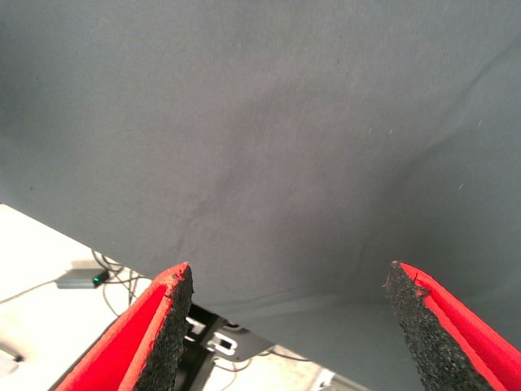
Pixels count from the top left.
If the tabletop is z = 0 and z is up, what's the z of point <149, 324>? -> 5.8 in
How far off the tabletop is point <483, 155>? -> 0.0 in
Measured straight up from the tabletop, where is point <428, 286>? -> 4.7 in
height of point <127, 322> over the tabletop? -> 5.8 in
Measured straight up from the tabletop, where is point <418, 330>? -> 4.8 in
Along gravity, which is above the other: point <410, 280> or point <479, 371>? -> point <479, 371>
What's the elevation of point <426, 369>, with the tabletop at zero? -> 5.0 in
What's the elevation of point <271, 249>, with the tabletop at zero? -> 0.0 in
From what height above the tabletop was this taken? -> 7.9 in
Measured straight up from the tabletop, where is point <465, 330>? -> 5.1 in
